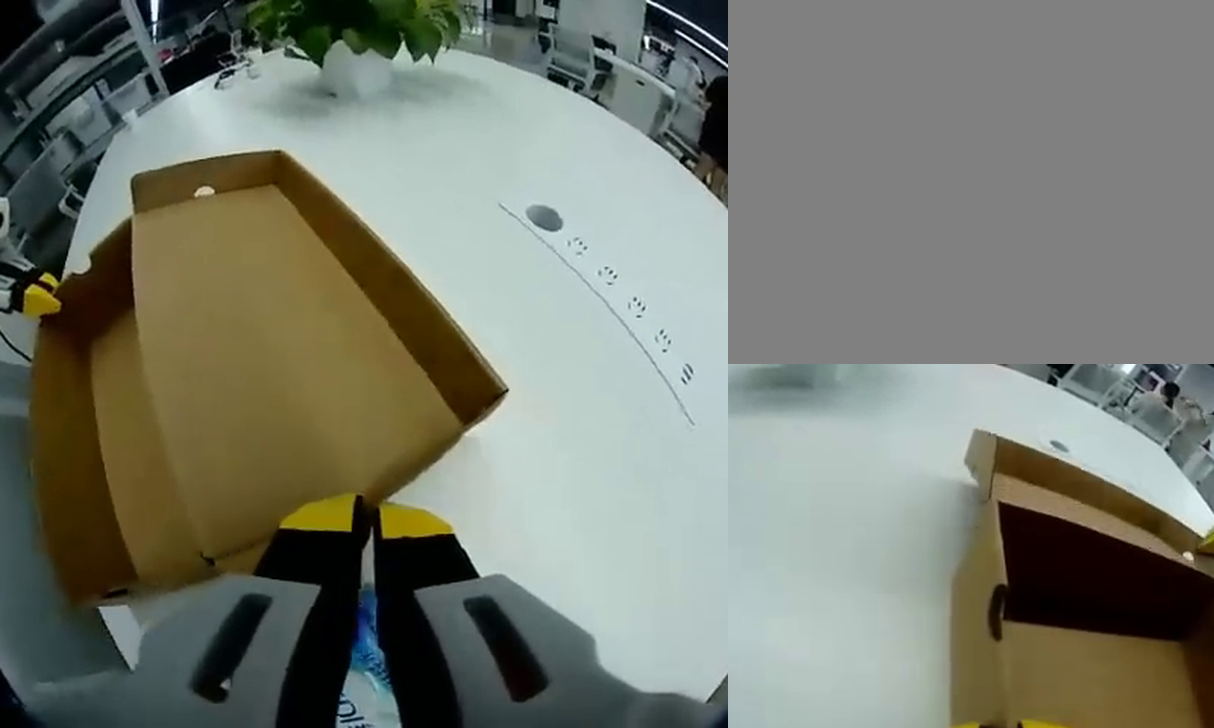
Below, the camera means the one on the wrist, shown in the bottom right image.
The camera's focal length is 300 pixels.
The distance between the lens and the shoe box located at 1104,677 is 208 mm.
The distance between the camera and the spot at 873,559 comes out to 229 mm.
The distance between the lens and the spot at 758,527 is 212 mm.
